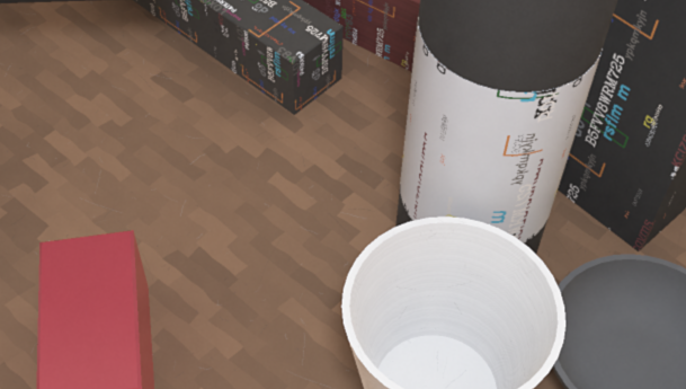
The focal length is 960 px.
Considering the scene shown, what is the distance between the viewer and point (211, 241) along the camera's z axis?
0.504 m

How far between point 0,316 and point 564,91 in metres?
0.293

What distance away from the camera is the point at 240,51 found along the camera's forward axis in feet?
1.829

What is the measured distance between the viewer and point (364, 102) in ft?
1.861

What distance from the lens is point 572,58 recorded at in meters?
0.359

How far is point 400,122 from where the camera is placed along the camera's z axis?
1.830ft

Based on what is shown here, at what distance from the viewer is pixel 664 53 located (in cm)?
41.7

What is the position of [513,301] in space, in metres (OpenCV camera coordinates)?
(0.076, 0.048, 0.426)

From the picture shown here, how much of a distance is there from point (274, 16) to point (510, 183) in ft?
0.655

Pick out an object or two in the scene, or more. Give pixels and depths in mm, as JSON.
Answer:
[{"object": "box", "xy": [246, 19], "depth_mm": 544}, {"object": "bowl", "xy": [651, 347], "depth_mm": 466}, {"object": "block", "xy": [95, 343], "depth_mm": 408}, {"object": "cup", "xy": [450, 329], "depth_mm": 463}]

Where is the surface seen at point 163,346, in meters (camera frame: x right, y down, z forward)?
(-0.087, 0.074, 0.466)

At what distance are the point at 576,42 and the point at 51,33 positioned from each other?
0.367 meters

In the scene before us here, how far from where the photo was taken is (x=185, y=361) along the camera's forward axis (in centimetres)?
46.1

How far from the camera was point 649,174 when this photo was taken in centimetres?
46.5
